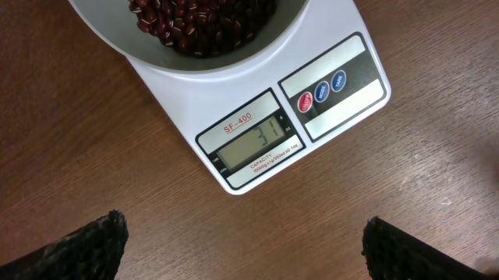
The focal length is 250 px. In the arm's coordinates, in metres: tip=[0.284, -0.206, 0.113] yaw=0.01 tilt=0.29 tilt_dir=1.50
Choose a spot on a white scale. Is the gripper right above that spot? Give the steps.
White scale: pixel (257, 112)
Spot straight below the gripper: (245, 161)
Error right in the picture ≈ 0.009 m
Error up in the picture ≈ 0.038 m
Picture right, in the arm's axes = (cos(yaw), sin(yaw)) = (cos(0.01), sin(0.01)) = (1.000, 0.010)
Picture up, in the arm's axes = (-sin(yaw), cos(yaw)) = (-0.010, 1.000)
Move = error right × picture right + error up × picture up = 0.009 × (1.000, 0.010) + 0.038 × (-0.010, 1.000) = (0.009, 0.038) m
New position = tip + move = (0.284, -0.206) + (0.009, 0.038) = (0.293, -0.168) m
Distance to move = √(0.009² + 0.038²) = 0.039 m
Lined up (within 0.02 m)? 0.039 ≥ 0.02, so no
